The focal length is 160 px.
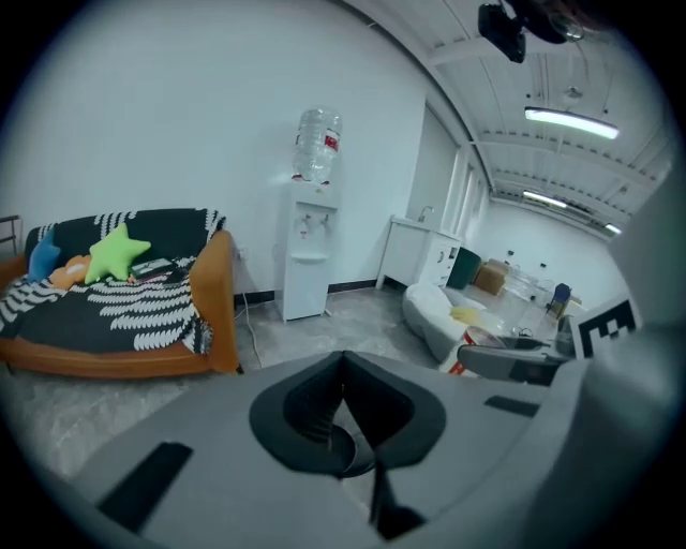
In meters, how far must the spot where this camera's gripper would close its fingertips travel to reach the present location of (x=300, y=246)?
0.797

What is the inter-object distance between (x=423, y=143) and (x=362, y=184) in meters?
1.339

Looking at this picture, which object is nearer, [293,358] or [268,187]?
[293,358]

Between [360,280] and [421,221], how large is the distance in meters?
1.102

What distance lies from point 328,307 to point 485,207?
17.812ft

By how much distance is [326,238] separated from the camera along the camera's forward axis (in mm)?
913

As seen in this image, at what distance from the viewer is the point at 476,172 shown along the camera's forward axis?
8.892 ft

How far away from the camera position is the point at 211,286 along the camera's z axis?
318mm

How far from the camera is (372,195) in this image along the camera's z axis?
1295 millimetres

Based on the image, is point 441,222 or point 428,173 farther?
point 441,222

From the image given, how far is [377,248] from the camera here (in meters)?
1.582

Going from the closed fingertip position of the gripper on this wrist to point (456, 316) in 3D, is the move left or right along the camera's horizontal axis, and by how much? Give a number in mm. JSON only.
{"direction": "right", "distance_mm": 828}

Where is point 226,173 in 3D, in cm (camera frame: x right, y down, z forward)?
(-61.3, -54.0, 67.5)

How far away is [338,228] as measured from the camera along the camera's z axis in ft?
4.059

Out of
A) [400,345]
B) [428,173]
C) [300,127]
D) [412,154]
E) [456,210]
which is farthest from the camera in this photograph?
[456,210]

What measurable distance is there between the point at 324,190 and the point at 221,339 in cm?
77.4

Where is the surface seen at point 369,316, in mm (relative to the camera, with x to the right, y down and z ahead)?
(219, 335, 1205)

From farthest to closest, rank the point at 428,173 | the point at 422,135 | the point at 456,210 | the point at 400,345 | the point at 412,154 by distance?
the point at 456,210 > the point at 428,173 > the point at 422,135 > the point at 412,154 > the point at 400,345

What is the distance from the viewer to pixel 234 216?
2.595 ft

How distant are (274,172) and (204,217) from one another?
0.468 m

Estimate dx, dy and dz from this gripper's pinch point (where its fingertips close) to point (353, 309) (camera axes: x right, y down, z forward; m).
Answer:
(0.091, 0.235, 1.159)

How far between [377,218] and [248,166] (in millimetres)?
1110

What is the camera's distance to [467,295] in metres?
2.180

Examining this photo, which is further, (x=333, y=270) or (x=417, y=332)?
(x=333, y=270)

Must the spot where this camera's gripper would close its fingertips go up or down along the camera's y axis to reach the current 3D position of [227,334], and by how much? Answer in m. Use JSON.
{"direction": "down", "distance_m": 0.119}

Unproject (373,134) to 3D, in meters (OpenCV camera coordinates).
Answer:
(0.265, -1.128, 1.054)

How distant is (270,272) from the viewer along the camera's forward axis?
105.2cm
